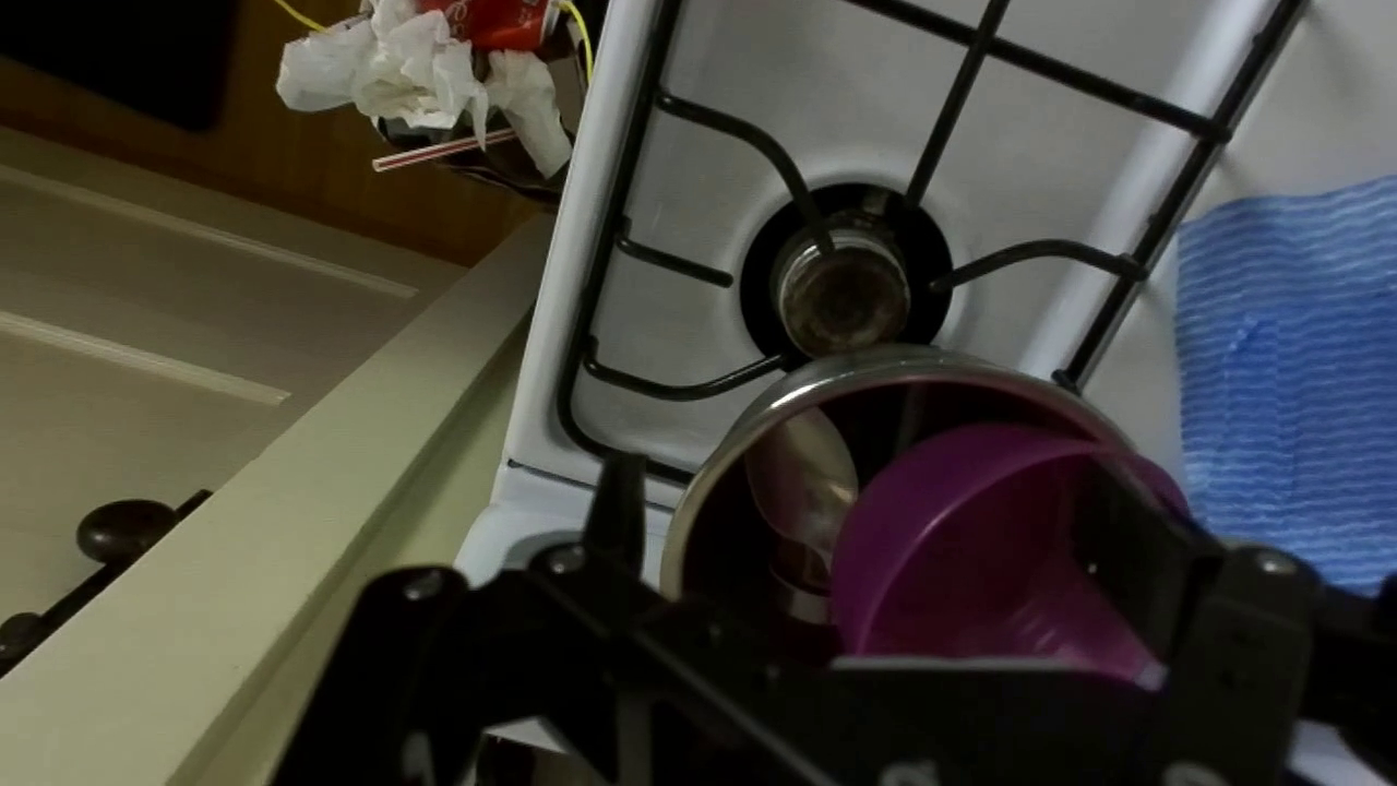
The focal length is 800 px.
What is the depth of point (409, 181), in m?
1.289
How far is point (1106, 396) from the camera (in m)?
0.375
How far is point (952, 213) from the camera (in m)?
0.365
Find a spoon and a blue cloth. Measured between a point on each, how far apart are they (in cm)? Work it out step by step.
Spoon: at (802, 478), depth: about 29.9 cm
Blue cloth: at (1288, 258), depth: about 33.8 cm
Difference across the image: about 22.8 cm
Depth difference = 33.8 - 29.9 = 3.9 cm
Total distance = sqrt(difference across the image^2 + depth difference^2) = sqrt(22.8^2 + 3.9^2) = 23.1 cm
